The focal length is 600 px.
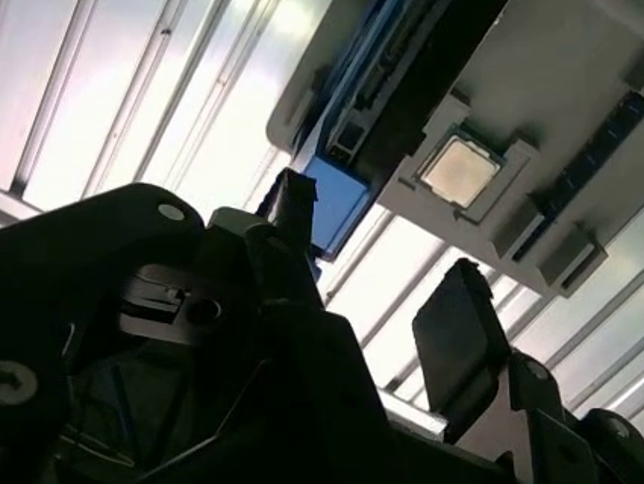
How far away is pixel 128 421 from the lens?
1.397 meters

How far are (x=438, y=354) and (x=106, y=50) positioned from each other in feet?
0.886

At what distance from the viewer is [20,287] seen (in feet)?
0.264

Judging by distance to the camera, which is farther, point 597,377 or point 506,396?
point 597,377

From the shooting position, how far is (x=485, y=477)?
90 mm

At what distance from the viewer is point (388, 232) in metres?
0.371

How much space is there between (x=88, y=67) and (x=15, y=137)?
6.5 cm

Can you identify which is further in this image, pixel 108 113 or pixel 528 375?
pixel 108 113

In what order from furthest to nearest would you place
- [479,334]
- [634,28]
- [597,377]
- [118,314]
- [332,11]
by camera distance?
1. [597,377]
2. [332,11]
3. [634,28]
4. [479,334]
5. [118,314]

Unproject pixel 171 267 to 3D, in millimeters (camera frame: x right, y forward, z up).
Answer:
(-25, 102, -4)

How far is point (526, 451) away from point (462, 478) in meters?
0.013

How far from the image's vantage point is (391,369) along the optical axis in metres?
0.420

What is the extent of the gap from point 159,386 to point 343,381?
145.0cm

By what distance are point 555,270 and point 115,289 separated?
302 millimetres

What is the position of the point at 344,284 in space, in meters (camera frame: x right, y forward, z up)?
(0.015, 0.390, -0.028)

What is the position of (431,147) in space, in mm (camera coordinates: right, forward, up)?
(59, 327, 50)

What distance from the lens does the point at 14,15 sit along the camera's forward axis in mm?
327

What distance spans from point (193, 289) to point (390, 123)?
0.098m

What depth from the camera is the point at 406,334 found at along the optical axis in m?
0.405

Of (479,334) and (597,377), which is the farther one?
(597,377)

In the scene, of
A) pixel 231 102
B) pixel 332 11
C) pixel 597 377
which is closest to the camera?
pixel 332 11

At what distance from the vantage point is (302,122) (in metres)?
0.326

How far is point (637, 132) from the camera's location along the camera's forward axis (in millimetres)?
298
